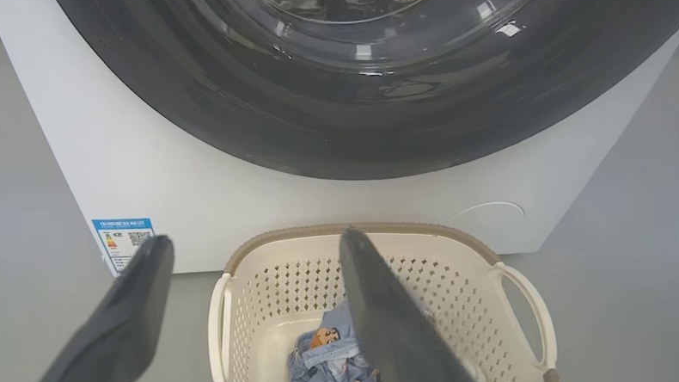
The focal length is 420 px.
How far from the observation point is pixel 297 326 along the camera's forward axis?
0.520 m

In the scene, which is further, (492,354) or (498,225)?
(498,225)

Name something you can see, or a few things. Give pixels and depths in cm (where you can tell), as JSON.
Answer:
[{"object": "basket", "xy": [527, 301]}, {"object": "door", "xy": [406, 120], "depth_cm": 35.9}]

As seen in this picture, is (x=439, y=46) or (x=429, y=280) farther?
(x=429, y=280)

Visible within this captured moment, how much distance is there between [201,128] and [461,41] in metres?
0.223

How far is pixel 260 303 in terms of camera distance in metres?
0.482

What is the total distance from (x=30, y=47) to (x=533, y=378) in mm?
482

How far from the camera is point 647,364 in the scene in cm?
53.3

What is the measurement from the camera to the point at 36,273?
499mm

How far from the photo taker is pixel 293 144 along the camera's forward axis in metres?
0.355

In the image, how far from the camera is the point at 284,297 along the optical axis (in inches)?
19.58

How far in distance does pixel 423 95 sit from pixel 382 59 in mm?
44

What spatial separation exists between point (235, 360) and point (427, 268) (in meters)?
0.230

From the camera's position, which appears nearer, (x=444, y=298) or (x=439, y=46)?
(x=439, y=46)

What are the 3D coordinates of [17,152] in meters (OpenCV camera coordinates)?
(-0.544, -0.063, 0.637)

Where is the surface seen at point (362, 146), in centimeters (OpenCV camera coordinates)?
(1.8, -3.7, 36.6)

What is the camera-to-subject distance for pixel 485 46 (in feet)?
1.150

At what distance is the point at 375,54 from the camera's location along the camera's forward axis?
35.5 centimetres
